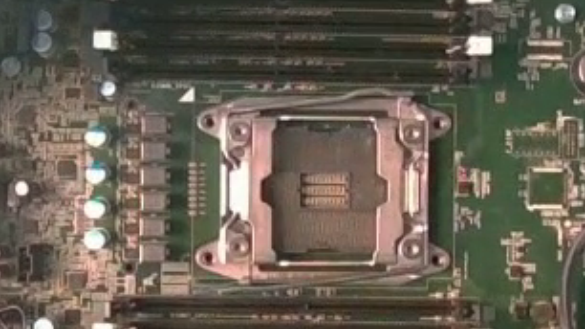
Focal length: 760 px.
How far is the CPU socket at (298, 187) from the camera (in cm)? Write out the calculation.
Actual size: about 8.3 cm
Opposite edges: (222, 187), (427, 187)
Size in the image = 427 - 222 = 205 px
Depth = focal length * actual size / size in the image = 760 * 8.3 / 205 = 30.8 cm
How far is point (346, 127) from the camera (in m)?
0.31
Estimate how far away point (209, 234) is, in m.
0.31
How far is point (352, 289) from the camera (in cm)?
31.2
